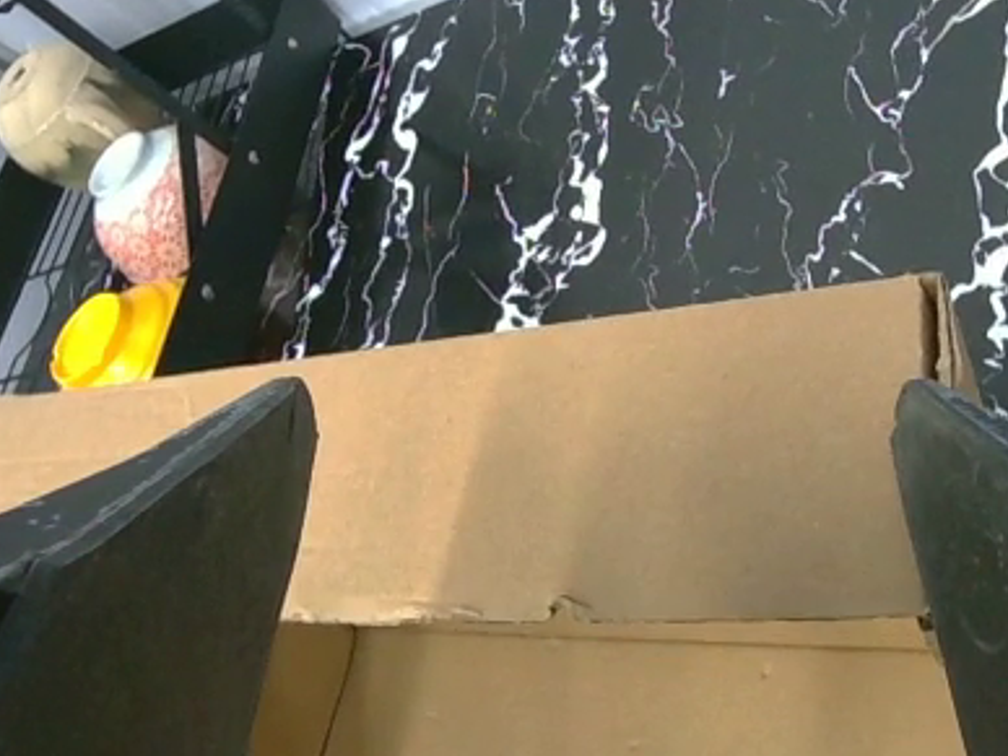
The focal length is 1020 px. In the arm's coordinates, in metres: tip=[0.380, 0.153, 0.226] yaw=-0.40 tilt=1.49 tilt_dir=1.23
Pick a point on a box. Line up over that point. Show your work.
Box: pixel (588, 528)
Where the gripper would land: (734, 490)
Offset right in the picture ~ -0.027 m
Offset up in the picture ~ -0.002 m
Picture right, in the arm's axes = (cos(yaw), sin(yaw)) = (cos(-0.40), sin(-0.40)) = (0.921, -0.389)
Picture up, in the arm's axes = (-sin(yaw), cos(yaw)) = (0.389, 0.921)
Move = offset right * picture right + offset up * picture up = -0.027 * (0.921, -0.389) + (-0.002) * (0.389, 0.921) = (-0.026, 0.009) m
Goal = tip + move = (0.380, 0.153) + (-0.026, 0.009) = (0.354, 0.162) m
Length of the move = sqrt((-0.026)**2 + 0.009**2) = 0.028 m
Already lined up (within 0.02 m)? 0.028 >= 0.02, so no
